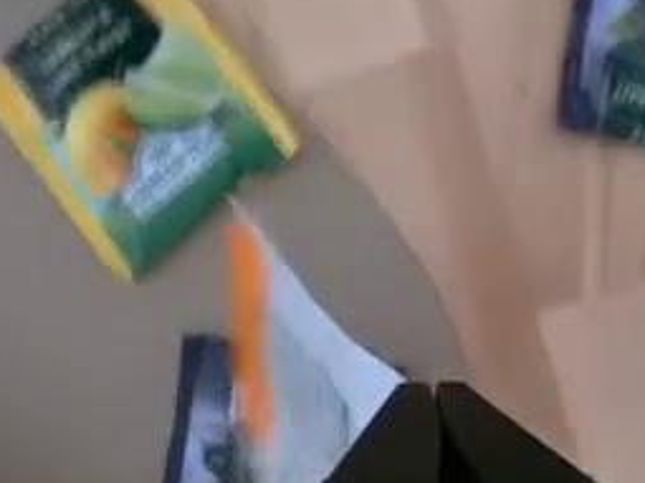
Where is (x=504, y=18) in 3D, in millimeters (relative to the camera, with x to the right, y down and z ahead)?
(50, -61, 227)

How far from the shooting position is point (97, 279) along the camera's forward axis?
238 millimetres

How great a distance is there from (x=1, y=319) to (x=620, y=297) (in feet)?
0.577

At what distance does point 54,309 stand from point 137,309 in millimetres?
25

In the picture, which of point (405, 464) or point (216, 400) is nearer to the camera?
point (405, 464)

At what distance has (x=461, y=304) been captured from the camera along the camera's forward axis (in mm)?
224

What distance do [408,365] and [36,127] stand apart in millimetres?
125

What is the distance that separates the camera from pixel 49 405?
23.8cm

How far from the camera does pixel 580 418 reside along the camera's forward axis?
217mm

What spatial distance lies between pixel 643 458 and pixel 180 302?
0.135 meters

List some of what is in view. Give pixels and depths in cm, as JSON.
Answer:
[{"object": "yellow-green packet", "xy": [132, 112], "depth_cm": 23.3}]

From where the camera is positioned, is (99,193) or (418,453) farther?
(99,193)

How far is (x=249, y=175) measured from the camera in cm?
23.1

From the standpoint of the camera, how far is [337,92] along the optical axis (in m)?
0.232

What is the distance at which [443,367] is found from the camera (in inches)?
8.74

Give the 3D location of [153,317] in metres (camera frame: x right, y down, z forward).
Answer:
(-0.048, 0.022, 0.235)

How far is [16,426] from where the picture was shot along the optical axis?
9.41 inches
